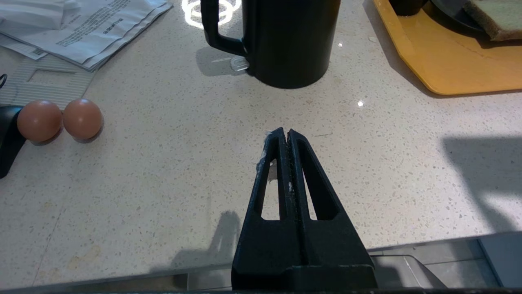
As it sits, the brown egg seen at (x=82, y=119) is 3.7cm tall.
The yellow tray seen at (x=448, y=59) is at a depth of 43.0cm.
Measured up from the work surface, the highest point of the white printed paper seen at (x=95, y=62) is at 1.5cm.
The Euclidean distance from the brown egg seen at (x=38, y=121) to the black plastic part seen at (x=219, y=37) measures 25.9cm.
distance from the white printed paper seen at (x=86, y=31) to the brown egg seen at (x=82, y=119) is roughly 22.5cm
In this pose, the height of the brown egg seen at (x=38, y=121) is 3.7cm.
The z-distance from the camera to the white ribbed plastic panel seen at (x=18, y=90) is 40.1cm.
